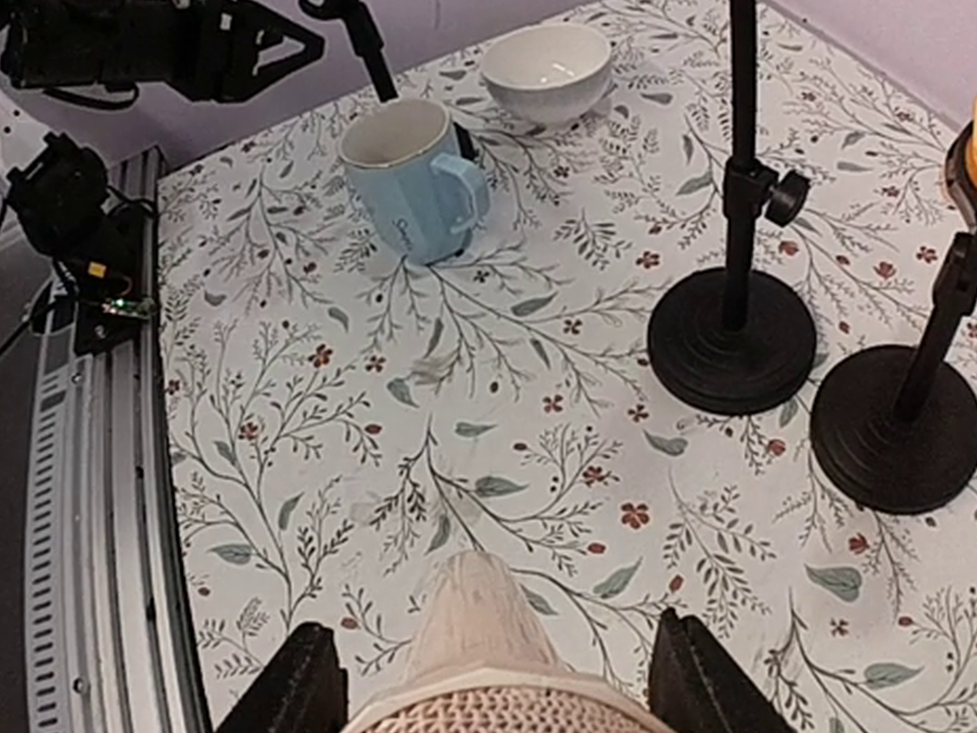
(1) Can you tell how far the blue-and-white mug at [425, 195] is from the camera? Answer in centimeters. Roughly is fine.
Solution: 50 cm
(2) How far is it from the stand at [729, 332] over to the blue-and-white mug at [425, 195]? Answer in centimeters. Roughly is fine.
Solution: 22 cm
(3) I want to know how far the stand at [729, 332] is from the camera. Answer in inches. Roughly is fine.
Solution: 17 in
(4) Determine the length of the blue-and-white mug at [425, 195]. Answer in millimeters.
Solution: 123 mm
